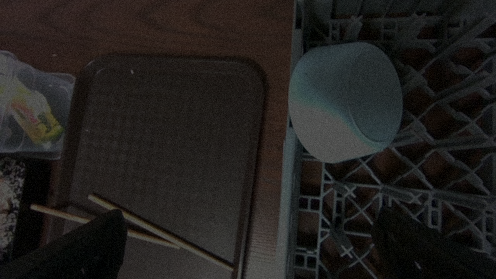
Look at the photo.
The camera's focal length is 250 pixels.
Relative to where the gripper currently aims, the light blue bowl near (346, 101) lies 8.1 centimetres right and 1.4 centimetres up.
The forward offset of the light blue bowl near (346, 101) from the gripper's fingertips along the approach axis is 12.6 centimetres.
